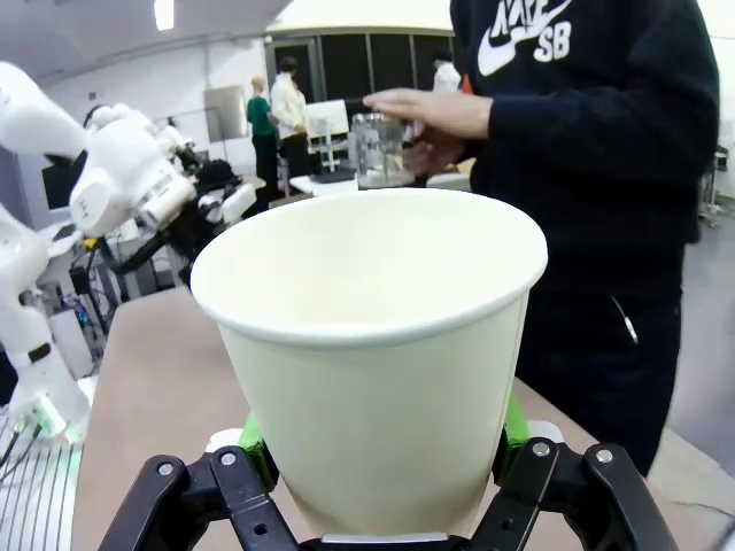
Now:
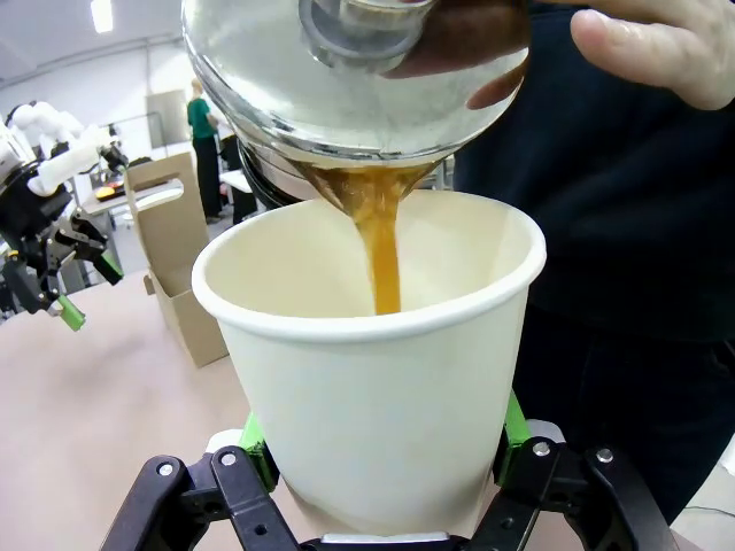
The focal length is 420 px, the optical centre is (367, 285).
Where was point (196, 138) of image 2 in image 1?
[256, 135]
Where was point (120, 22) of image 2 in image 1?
[180, 21]
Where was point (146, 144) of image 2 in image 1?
[205, 137]
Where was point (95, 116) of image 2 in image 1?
[155, 109]
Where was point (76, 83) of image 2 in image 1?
[136, 76]
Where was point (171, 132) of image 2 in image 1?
[229, 127]
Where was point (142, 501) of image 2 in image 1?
on the gripper
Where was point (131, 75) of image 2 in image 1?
[190, 70]
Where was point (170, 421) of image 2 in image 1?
hidden
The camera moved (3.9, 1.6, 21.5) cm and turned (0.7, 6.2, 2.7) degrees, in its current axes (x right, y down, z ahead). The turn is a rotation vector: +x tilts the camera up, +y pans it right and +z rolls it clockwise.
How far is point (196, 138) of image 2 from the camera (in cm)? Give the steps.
In image 1: (256, 135)
Lens distortion: too large to triangulate
Depth by eye ~ 423.3 cm
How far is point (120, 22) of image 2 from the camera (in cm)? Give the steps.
In image 1: (180, 21)
Lens distortion: too large to triangulate
Depth by eye ~ 384.6 cm
